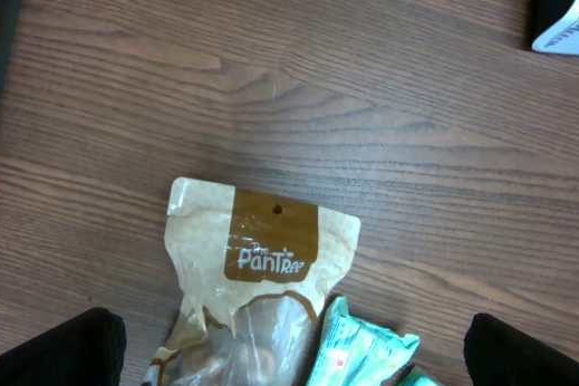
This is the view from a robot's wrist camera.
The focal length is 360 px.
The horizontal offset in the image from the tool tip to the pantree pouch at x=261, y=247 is 0.02 m to the left.
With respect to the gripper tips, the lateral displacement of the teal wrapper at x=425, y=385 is 0.11 m to the right.
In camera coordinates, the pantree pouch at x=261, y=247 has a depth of 0.25 m.
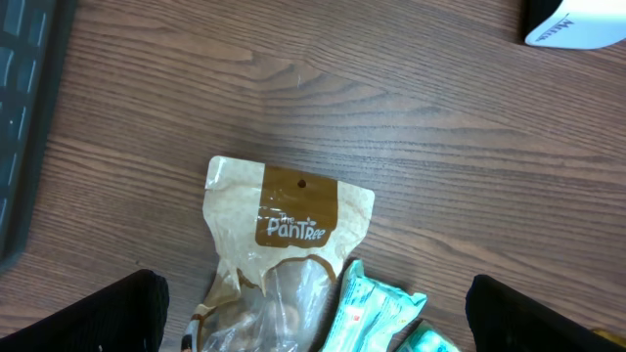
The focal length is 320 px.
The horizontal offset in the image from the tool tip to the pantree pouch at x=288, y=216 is 0.02 m to the left.
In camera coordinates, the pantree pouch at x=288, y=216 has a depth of 0.25 m.
